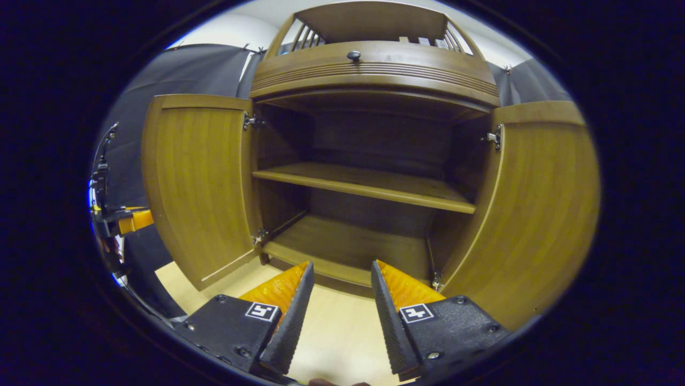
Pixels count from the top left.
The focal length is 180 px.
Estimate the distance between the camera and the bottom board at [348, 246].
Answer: 55.3 cm
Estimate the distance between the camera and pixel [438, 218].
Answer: 54.0 cm
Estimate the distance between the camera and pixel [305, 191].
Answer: 71.4 cm
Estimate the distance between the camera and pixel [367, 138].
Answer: 56.8 cm
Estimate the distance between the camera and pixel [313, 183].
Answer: 35.7 cm
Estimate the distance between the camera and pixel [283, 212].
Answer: 59.0 cm
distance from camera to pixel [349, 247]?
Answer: 55.1 cm
